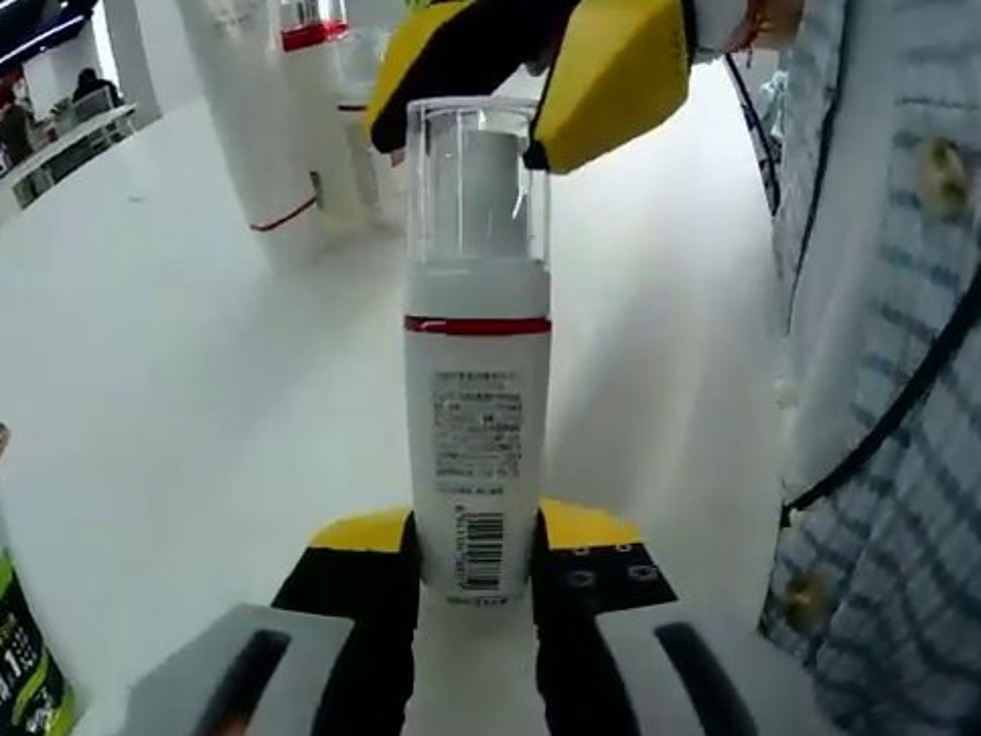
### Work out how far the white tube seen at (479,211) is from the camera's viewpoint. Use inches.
3.1 inches from the camera.

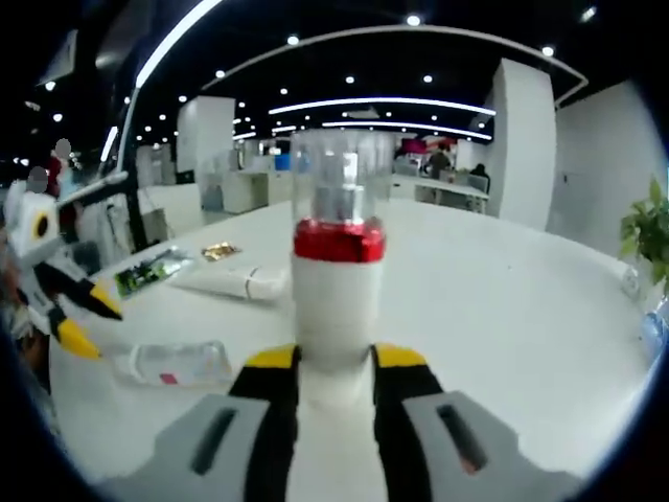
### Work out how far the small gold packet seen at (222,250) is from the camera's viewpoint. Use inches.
15.2 inches from the camera.

